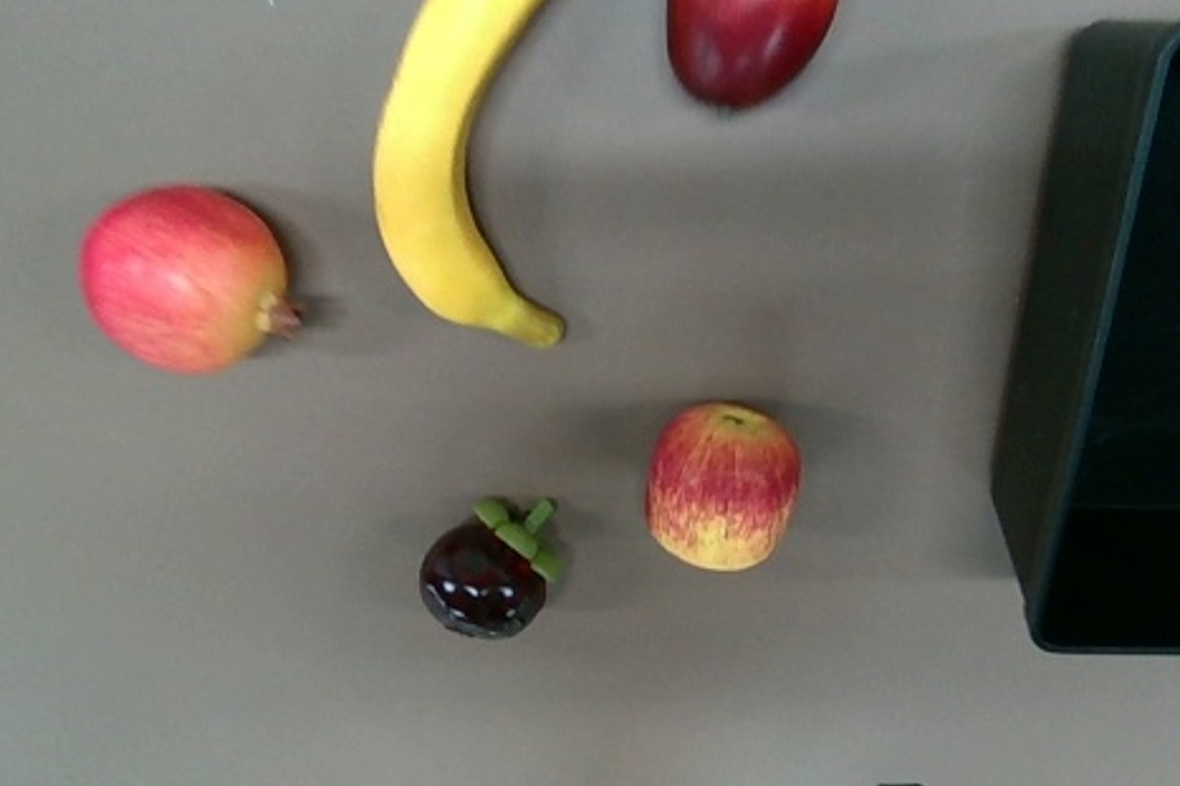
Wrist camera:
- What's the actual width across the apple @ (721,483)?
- 6.6 centimetres.
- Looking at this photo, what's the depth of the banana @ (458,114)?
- 38.4 centimetres.
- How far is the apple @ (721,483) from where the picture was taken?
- 41.9 centimetres.
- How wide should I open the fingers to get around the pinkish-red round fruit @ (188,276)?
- 7.9 centimetres.
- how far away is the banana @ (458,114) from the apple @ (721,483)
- 18.4 centimetres.
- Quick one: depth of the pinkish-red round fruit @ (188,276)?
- 38.4 centimetres.
